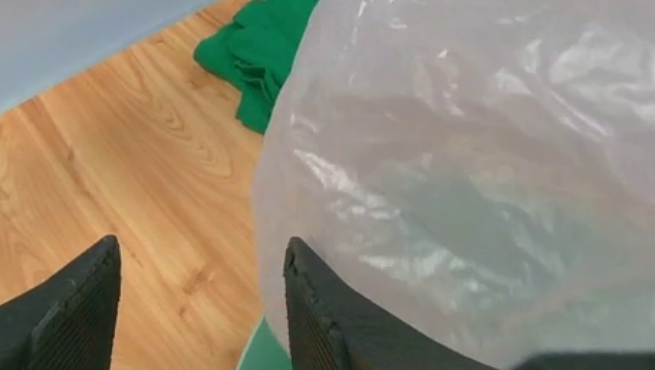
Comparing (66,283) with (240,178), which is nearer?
(66,283)

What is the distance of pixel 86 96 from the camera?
67.9cm

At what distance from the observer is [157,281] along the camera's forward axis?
1.797ft

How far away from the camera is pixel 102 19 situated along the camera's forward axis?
748 mm

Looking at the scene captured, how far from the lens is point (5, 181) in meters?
0.605

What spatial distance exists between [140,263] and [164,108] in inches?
7.76

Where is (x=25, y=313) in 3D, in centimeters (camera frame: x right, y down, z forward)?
(-4.7, 2.0, 9.0)

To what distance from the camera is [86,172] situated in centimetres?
61.6

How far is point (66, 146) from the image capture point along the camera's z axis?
2.086 ft

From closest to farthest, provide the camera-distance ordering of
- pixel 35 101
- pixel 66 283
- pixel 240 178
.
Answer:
pixel 66 283 < pixel 240 178 < pixel 35 101

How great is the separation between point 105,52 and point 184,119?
0.201 metres

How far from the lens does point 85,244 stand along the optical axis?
22.31 inches

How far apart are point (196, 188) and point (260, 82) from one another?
0.141 metres

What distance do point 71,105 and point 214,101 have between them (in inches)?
6.57

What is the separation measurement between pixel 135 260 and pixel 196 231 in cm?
6.3

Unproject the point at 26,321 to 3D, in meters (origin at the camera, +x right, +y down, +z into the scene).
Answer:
(-0.045, 0.020, 0.086)

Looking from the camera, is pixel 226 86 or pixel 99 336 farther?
pixel 226 86

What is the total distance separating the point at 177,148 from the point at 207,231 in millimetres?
111

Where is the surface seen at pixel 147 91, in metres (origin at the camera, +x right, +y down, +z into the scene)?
(-0.209, -0.109, 0.688)

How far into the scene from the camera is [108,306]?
12.7 centimetres

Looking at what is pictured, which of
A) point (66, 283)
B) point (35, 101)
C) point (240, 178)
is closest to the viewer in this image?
point (66, 283)

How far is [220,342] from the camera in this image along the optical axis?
518 millimetres
